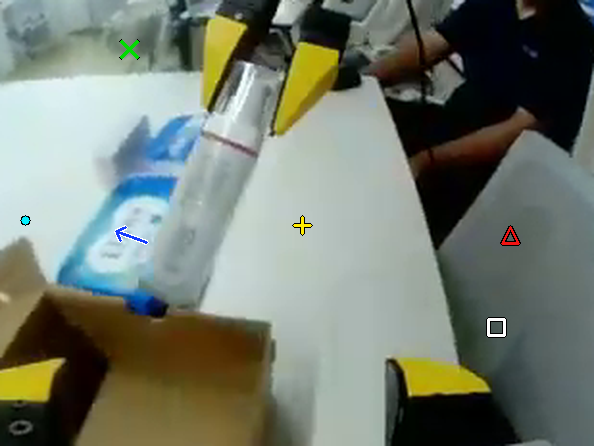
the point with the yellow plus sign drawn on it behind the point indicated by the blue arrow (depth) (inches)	3.3
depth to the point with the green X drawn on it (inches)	90.4
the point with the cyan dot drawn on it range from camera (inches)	16.3
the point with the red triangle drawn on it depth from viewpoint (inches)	13.2
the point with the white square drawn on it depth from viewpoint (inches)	12.9
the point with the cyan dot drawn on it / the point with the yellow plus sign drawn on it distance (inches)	13.1
